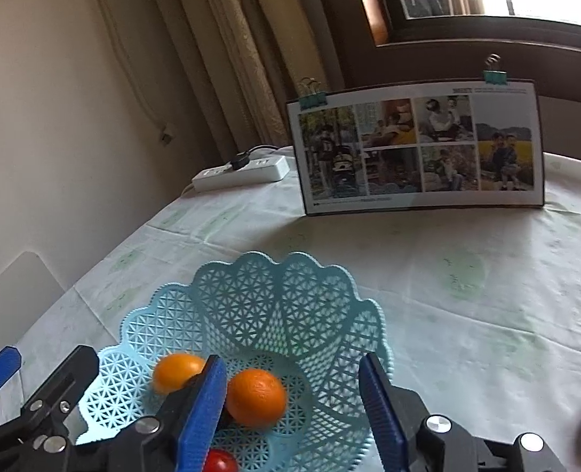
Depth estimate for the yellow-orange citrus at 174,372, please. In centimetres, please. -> 21.1 centimetres
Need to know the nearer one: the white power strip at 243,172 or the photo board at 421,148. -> the photo board
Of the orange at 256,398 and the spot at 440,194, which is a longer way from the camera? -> the spot at 440,194
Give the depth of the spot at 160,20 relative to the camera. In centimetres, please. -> 75.8 centimetres
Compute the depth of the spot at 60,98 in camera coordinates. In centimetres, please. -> 62.7 centimetres
